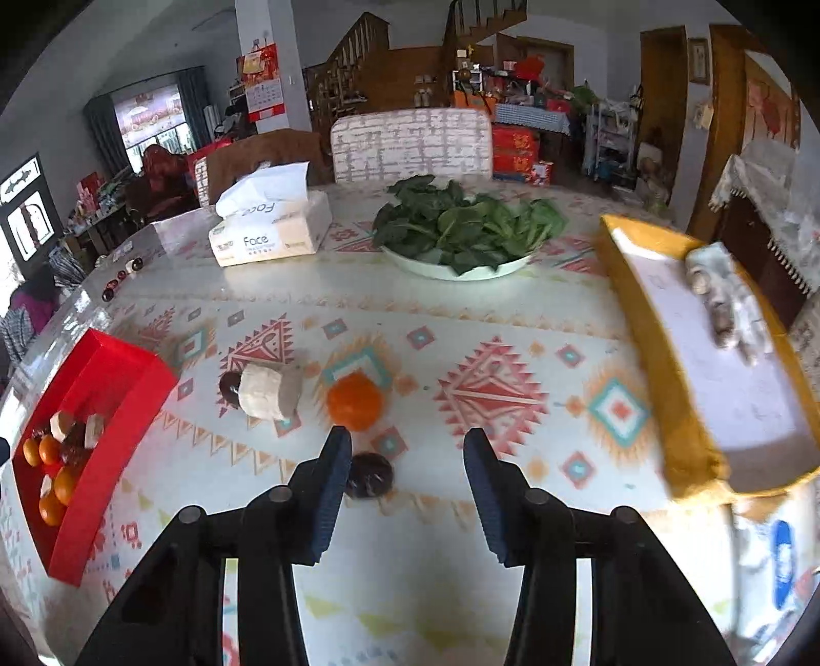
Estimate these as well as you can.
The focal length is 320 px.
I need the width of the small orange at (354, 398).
32 mm.
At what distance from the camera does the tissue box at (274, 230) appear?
310 mm.
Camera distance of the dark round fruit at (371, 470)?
149 mm.
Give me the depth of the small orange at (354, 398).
172 mm.
